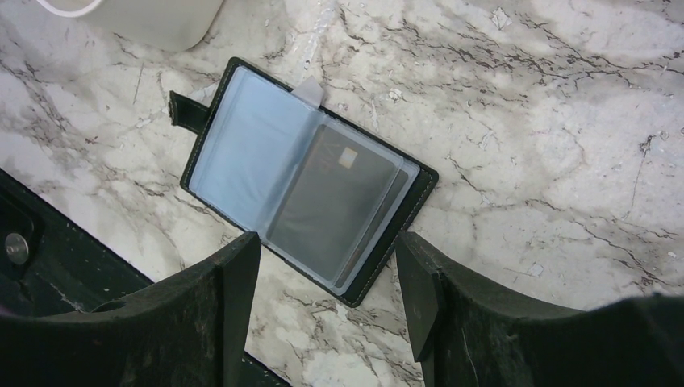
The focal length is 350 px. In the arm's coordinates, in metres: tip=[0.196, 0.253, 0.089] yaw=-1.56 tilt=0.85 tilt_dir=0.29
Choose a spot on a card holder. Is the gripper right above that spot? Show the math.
Card holder: pixel (305, 181)
Spot straight below the gripper: (366, 218)
Offset right in the picture ~ -0.040 m
Offset up in the picture ~ 0.022 m
Picture right, in the arm's axes = (cos(yaw), sin(yaw)) = (cos(-1.56), sin(-1.56)) = (0.011, -1.000)
Picture up, in the arm's axes = (-sin(yaw), cos(yaw)) = (1.000, 0.011)
Move = offset right * picture right + offset up * picture up = -0.040 * (0.011, -1.000) + 0.022 * (1.000, 0.011) = (0.022, 0.040) m
Goal = tip + move = (0.196, 0.253) + (0.022, 0.040) = (0.218, 0.293) m
Length of the move = sqrt(0.022**2 + 0.040**2) = 0.046 m
Lined up (within 0.02 m)? 0.046 >= 0.02, so no
